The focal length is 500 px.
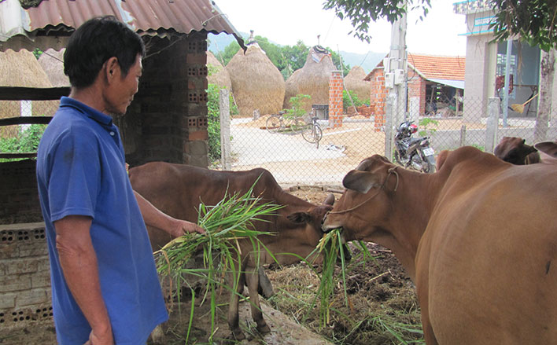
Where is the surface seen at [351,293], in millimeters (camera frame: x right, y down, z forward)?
(711, 1183, 4855)

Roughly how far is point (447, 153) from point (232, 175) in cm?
200

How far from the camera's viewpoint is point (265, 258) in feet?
14.5

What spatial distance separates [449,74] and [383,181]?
26652 millimetres

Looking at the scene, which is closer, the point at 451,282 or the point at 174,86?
the point at 451,282

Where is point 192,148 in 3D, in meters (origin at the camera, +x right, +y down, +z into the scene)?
(-1.00, -0.27, 5.77)

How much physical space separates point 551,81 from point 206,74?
8.95 m

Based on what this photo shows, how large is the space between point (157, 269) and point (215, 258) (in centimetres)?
42

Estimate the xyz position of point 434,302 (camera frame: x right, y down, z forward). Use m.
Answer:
(0.73, 0.60, 2.31)

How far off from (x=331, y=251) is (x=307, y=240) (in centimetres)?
71

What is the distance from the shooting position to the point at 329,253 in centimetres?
374

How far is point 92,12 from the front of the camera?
457 centimetres

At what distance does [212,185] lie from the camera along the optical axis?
449 cm

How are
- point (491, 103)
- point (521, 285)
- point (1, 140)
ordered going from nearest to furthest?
point (521, 285), point (491, 103), point (1, 140)

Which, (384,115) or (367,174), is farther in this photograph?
(384,115)

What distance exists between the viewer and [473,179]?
8.54ft

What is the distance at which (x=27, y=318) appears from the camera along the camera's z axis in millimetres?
4203

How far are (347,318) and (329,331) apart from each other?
38cm

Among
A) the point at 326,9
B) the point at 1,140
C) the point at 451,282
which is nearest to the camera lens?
the point at 451,282

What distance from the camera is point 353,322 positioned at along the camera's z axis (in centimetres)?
416

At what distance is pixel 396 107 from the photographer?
10172 millimetres

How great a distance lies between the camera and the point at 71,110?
180 centimetres

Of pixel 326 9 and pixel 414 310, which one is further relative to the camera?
pixel 326 9
